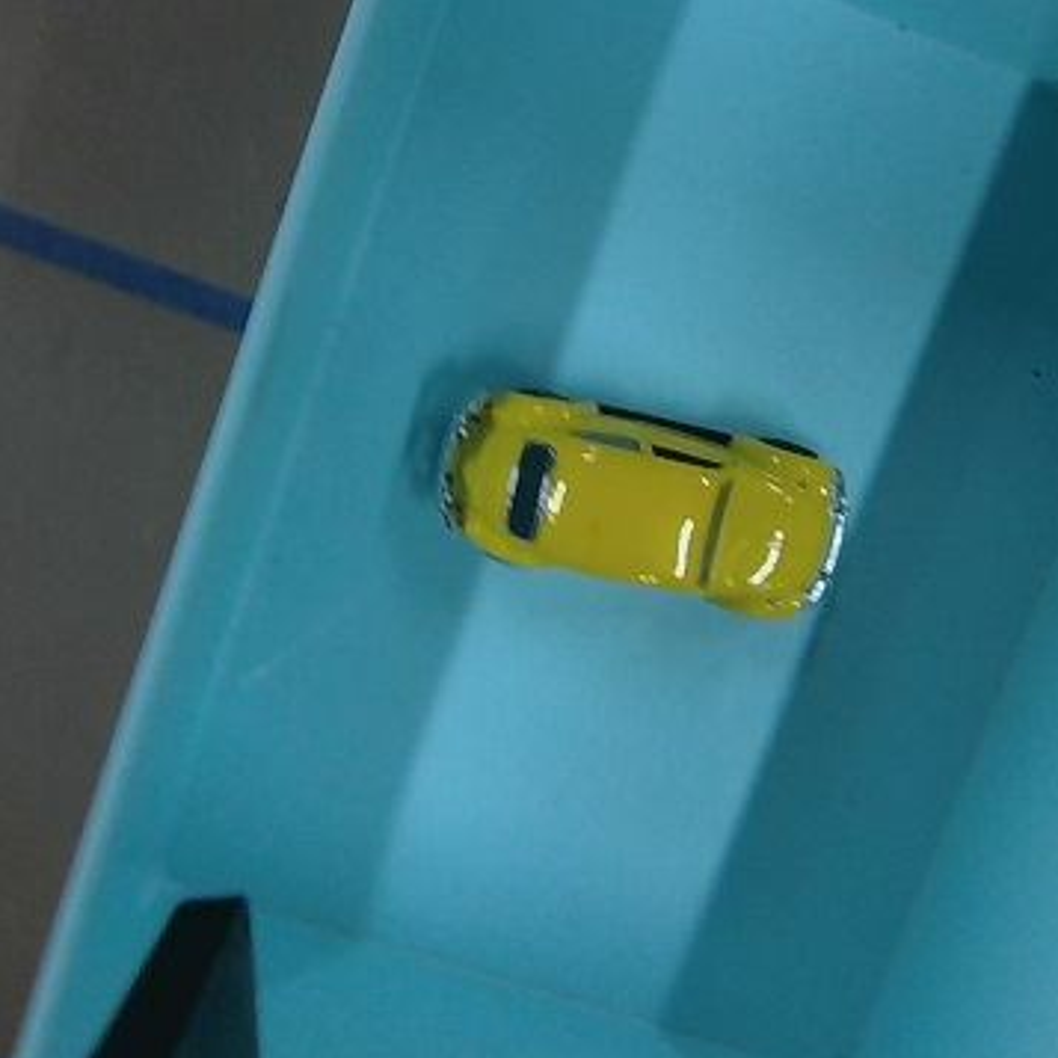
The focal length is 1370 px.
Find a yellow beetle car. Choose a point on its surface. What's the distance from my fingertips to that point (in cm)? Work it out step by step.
Where the fingertips would meet: pixel (667, 926), depth ~ 16.0 cm
Yellow beetle car: pixel (588, 487), depth ~ 35.6 cm
Forward = object depth - fingertip depth = 35.6 - 16.0 = 19.6 cm
Right of the fingertips ~ -0.7 cm
Down from the fingertips ~ -4.0 cm
Straight-line distance = sqrt(forward**2 + right**2 + down**2) = sqrt(19.6**2 + (-0.7)**2 + (-4.0)**2) = 20.0 cm
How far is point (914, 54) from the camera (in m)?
0.38
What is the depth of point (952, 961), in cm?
39.7
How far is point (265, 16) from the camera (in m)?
0.37
